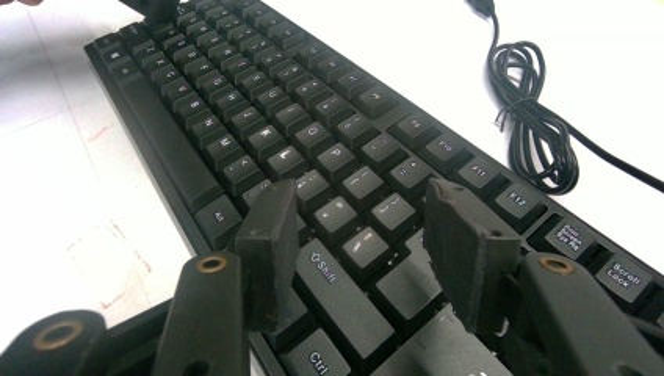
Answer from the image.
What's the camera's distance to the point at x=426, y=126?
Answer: approximately 16.2cm
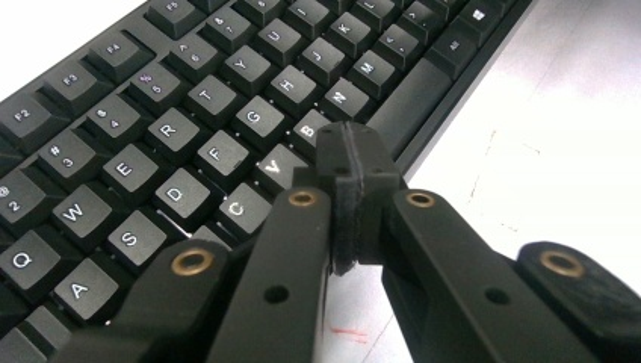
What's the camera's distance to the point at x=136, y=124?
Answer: approximately 11.4cm
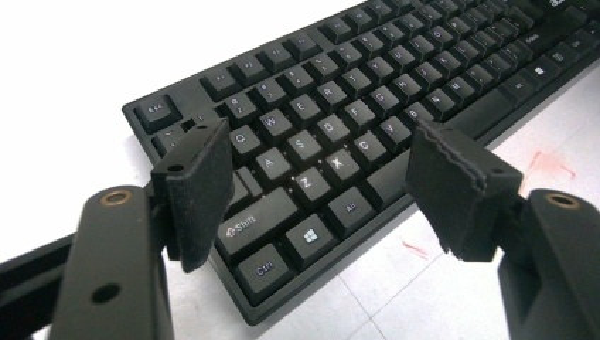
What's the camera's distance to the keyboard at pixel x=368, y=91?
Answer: approximately 17.9cm
